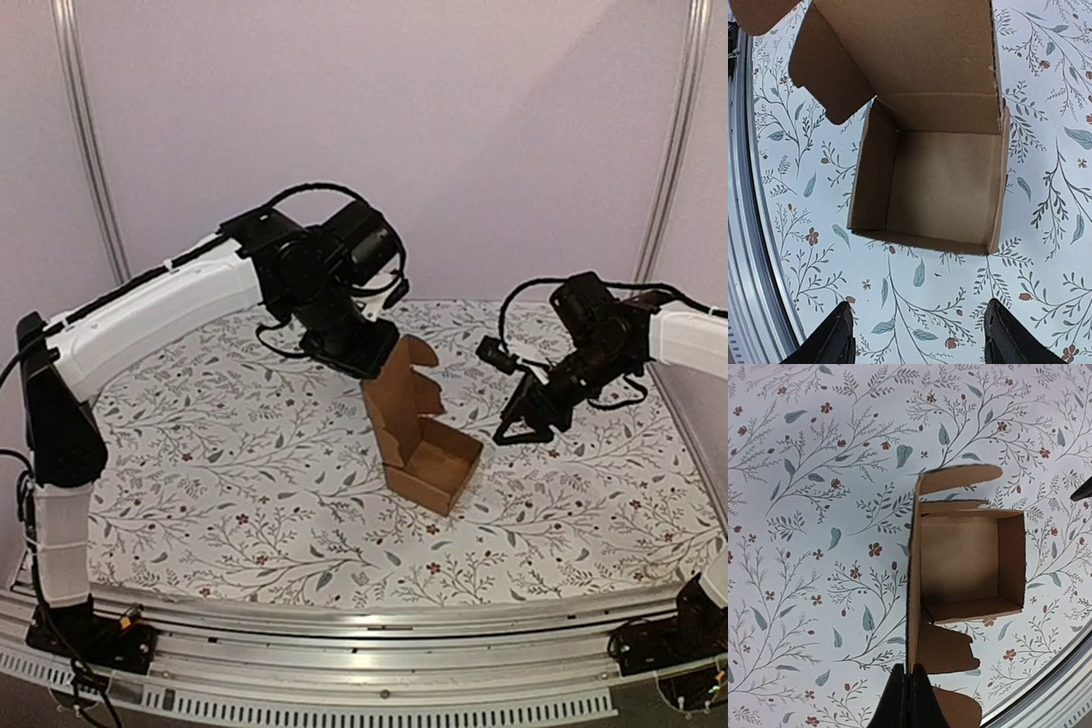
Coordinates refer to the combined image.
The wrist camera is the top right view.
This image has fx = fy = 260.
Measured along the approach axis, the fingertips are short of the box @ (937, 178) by 15cm.
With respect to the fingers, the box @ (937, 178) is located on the right.
